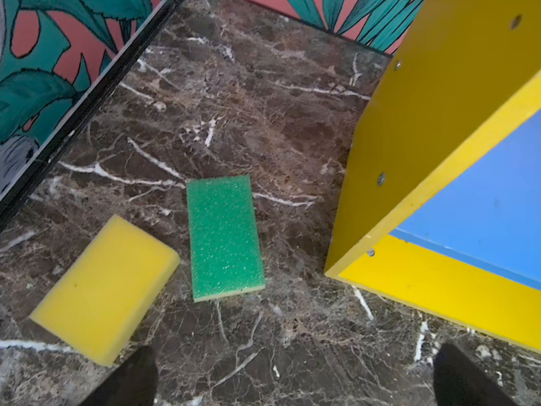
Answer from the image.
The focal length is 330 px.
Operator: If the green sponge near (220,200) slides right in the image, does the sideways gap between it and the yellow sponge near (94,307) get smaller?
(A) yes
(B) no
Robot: (B) no
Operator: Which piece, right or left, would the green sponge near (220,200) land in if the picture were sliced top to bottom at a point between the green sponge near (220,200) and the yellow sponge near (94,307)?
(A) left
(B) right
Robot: (B) right
